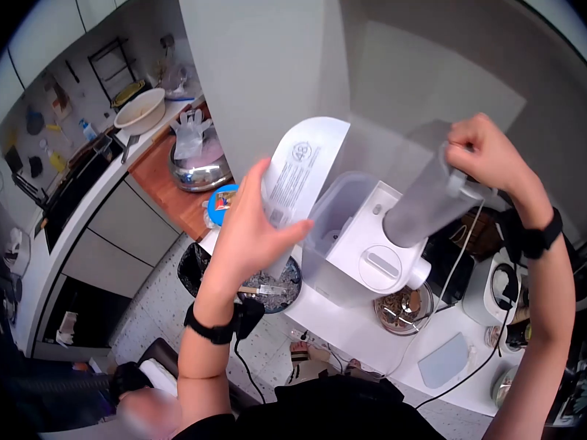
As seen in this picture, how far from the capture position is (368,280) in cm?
37.1

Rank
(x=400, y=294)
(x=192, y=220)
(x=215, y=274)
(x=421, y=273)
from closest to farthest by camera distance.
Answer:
(x=215, y=274) → (x=421, y=273) → (x=400, y=294) → (x=192, y=220)

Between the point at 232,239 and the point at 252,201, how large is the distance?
4.7 centimetres

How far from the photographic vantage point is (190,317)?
0.247 m

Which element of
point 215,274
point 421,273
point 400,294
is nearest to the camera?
point 215,274

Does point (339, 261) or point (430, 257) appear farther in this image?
point (430, 257)

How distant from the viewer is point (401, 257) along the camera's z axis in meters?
0.397

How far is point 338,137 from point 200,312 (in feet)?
0.876

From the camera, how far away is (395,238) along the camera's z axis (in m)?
0.406

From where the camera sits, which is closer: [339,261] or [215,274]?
[215,274]

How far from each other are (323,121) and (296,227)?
0.444 ft

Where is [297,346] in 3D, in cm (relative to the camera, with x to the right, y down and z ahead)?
(2.1, 83.1, 131.8)

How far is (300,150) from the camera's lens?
0.269 metres

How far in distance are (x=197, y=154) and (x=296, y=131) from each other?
62.2 cm

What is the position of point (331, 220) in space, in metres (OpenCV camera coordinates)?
(0.104, 0.001, 0.608)

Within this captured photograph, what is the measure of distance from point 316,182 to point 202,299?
192 millimetres

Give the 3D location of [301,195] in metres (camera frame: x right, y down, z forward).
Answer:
(0.009, -0.029, 0.265)

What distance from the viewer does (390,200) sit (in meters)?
0.456

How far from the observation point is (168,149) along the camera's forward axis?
97.9cm

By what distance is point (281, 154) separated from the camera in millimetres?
278

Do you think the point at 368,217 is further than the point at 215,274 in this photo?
Yes

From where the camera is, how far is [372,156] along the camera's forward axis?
46.1 cm

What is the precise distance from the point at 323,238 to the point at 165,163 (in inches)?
32.45
